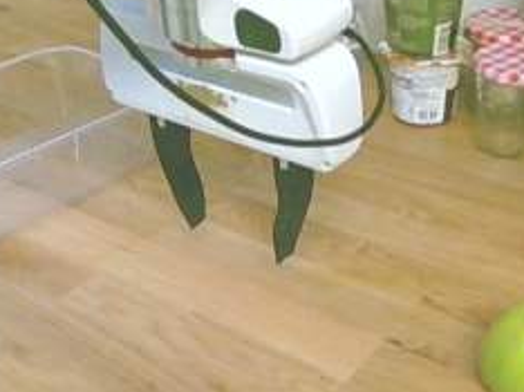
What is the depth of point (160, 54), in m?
0.591
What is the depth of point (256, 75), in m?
0.551
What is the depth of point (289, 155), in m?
0.574
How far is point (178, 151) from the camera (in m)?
0.641
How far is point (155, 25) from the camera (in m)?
0.543
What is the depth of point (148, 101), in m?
0.618
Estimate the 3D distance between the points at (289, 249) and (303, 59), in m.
0.172
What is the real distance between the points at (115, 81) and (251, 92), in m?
0.123
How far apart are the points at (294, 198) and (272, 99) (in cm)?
7.7
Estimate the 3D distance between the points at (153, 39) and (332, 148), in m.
0.147
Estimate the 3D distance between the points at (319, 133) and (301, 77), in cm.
3.8
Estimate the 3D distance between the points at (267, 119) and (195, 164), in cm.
11.6
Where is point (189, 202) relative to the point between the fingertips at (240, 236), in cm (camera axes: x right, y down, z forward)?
-3.9, -2.5, -0.4
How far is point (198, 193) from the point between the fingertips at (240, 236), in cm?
4.7
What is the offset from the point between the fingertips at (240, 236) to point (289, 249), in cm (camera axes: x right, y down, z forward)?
4.0, 1.1, -2.7
